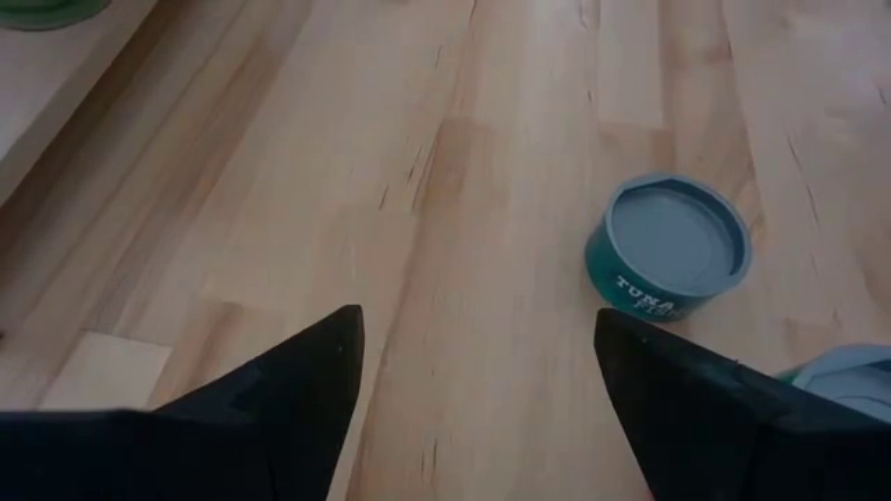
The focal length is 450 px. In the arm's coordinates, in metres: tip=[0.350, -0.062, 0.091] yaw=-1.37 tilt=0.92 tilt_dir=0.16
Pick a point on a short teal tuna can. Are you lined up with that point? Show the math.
Short teal tuna can: at (670, 245)
Spot straight below the gripper: (460, 427)
Gap right in the image ≈ 0.097 m
Gap up in the image ≈ 0.073 m
Image right, in the arm's axes = (cos(yaw), sin(yaw)) = (cos(-1.37), sin(-1.37)) = (0.199, -0.980)
Image up, in the arm's axes = (-sin(yaw), cos(yaw)) = (0.980, 0.199)
Move = gap right × image right + gap up × image up = 0.097 × (0.199, -0.980) + 0.073 × (0.980, 0.199) = (0.091, -0.081) m
New position = tip + move = (0.350, -0.062) + (0.091, -0.081) = (0.441, -0.143) m
Length of the move = √(0.091² + (-0.081)²) = 0.122 m
Lined up (within 0.02 m)? 0.122 ≥ 0.02, so no
